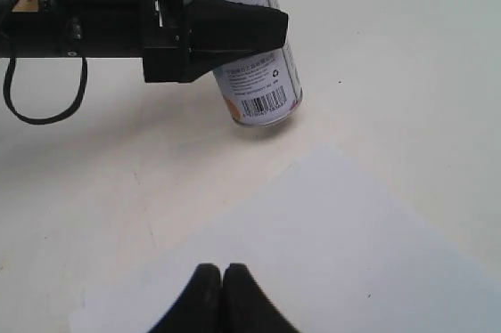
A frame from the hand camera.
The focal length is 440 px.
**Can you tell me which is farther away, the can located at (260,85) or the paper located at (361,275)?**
The can sits farther back.

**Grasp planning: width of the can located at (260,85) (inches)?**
My estimate is 2.3 inches.

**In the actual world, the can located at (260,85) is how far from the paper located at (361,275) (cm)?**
My estimate is 15.8 centimeters.

